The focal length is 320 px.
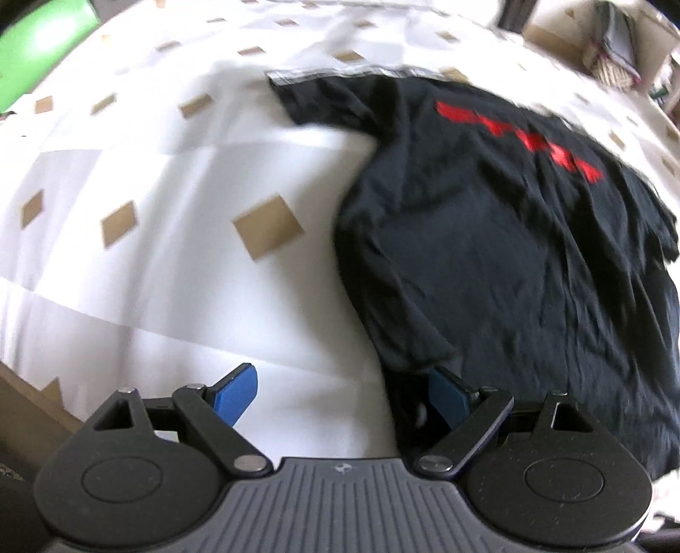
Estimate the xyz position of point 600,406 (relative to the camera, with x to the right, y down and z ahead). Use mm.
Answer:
(200, 86, 172)

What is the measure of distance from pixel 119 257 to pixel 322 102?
0.783 ft

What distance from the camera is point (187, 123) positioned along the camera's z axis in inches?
12.05

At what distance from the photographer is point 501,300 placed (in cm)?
20.4

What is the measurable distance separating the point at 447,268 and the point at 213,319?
0.162m

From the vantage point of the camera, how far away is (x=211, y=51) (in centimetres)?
38.3

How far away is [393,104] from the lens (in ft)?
0.865

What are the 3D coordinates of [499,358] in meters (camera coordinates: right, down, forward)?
(0.104, 0.042, 0.188)

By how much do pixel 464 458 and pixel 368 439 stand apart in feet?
0.395

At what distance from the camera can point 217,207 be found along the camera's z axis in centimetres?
23.5

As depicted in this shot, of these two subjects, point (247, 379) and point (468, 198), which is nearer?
point (247, 379)

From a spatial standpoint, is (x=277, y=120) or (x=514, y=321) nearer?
(x=514, y=321)

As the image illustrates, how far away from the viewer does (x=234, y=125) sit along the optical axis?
28.4 cm

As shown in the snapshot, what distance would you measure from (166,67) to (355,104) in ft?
1.164

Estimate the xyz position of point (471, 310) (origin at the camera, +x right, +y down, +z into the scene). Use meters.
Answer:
(0.087, 0.010, 0.201)

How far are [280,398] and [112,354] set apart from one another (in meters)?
0.141

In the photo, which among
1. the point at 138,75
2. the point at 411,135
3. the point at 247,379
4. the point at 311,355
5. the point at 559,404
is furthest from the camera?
the point at 138,75

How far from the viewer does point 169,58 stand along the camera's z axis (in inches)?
14.11

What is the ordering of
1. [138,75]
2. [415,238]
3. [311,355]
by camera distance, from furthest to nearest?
[138,75] > [415,238] > [311,355]

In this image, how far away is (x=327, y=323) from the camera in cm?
19.8

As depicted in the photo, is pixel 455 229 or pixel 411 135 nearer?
pixel 455 229

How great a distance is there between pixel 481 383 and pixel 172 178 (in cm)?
31.6

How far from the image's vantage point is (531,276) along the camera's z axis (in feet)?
0.700
